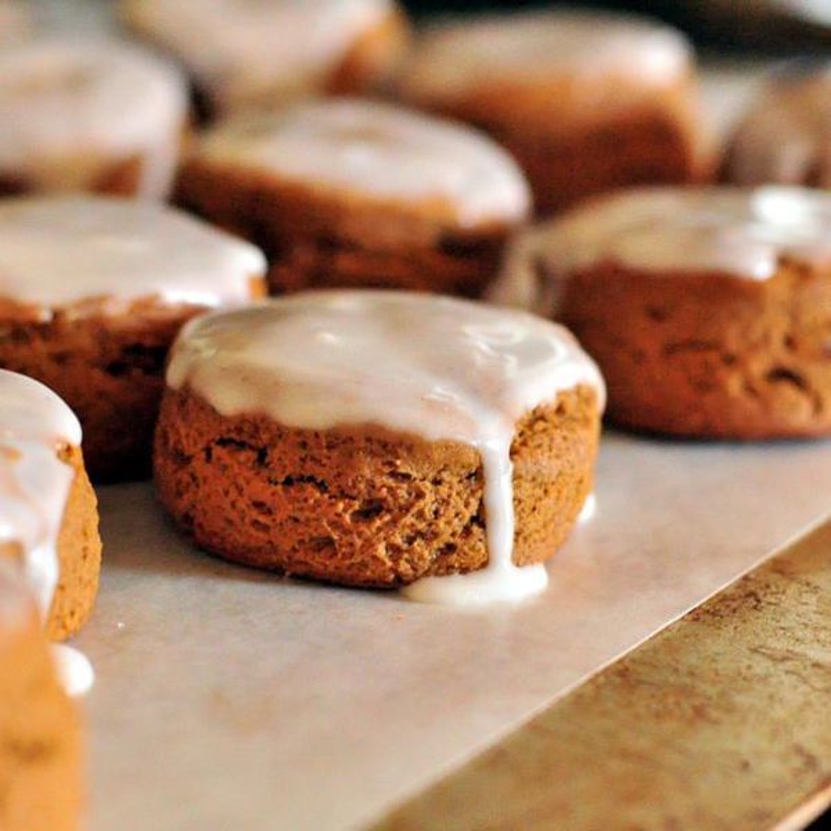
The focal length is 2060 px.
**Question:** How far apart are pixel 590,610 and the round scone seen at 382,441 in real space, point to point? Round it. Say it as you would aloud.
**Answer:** four centimetres

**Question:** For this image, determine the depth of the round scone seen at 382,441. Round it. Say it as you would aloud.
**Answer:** twenty-nine centimetres

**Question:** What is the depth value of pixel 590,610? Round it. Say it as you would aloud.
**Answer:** thirty centimetres

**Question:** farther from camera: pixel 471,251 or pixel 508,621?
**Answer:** pixel 471,251

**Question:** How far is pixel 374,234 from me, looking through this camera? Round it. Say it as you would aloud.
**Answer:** thirty-nine centimetres

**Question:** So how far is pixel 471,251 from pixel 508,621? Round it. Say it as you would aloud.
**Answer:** twelve centimetres

